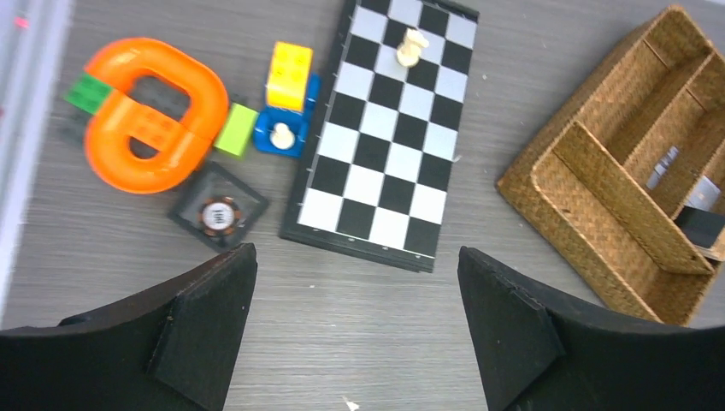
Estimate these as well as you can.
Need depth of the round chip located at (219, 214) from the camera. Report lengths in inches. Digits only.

14.6

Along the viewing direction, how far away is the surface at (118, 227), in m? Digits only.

0.356

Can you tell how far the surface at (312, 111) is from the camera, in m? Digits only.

0.388

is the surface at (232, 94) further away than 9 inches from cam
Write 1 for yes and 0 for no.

1

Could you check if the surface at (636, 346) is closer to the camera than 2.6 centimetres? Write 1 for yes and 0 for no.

0

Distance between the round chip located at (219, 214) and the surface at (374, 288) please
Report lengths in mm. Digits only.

179

